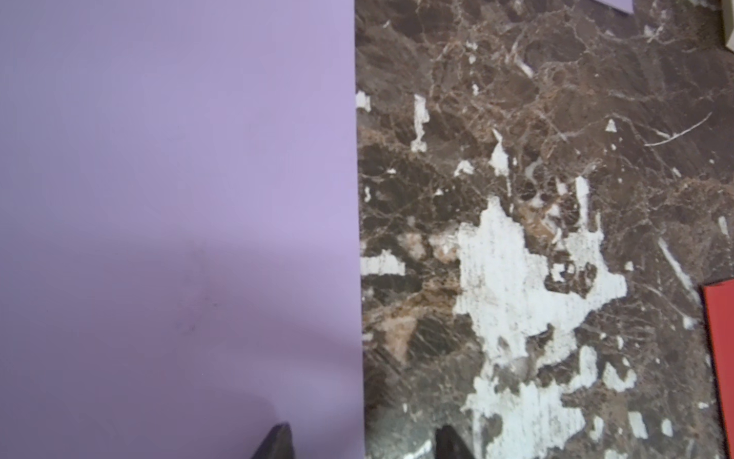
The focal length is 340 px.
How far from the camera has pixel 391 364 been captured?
4.41 inches

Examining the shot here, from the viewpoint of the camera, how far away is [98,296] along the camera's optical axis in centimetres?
8.6

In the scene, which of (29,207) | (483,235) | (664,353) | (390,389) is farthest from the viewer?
(664,353)

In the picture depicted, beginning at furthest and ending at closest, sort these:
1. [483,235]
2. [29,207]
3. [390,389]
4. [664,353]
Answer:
[664,353] > [483,235] > [390,389] > [29,207]

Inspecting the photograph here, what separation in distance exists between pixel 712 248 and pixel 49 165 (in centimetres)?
28.5

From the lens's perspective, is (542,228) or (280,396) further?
(542,228)

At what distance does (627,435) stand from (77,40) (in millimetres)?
237

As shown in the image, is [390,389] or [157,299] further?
[390,389]

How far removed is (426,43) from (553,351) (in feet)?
0.406

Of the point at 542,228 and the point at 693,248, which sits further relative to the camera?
the point at 693,248

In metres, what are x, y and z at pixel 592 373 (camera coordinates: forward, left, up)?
(0.144, -0.096, -0.058)

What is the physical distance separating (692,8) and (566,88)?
12.3cm

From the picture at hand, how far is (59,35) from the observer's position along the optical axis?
9.1cm

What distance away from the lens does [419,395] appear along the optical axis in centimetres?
11.4

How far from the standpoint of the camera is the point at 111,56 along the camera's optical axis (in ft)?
0.309

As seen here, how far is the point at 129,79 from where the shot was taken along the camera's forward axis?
3.74 inches

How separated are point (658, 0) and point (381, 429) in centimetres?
25.0

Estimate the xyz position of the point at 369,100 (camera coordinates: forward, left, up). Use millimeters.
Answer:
(122, -1, 41)

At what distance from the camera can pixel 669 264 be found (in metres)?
0.172

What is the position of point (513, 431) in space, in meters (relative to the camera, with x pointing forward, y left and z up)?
(0.126, -0.055, -0.071)

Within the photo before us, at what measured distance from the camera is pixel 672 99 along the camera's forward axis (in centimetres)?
18.9

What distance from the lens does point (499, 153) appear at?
14.0cm

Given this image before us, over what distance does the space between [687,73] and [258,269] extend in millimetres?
248
